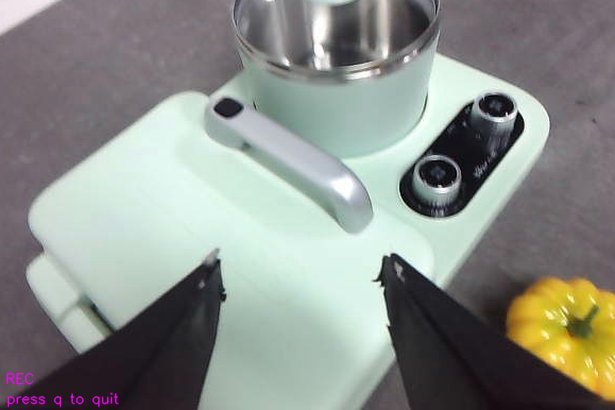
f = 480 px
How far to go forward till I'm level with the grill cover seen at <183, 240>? Approximately 172 millimeters.
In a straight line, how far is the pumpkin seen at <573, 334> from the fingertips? The fingertips are 249 millimeters from the pumpkin seen at <573, 334>.
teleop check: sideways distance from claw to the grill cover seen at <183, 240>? 79 millimeters to the left to line up with the grill cover seen at <183, 240>.
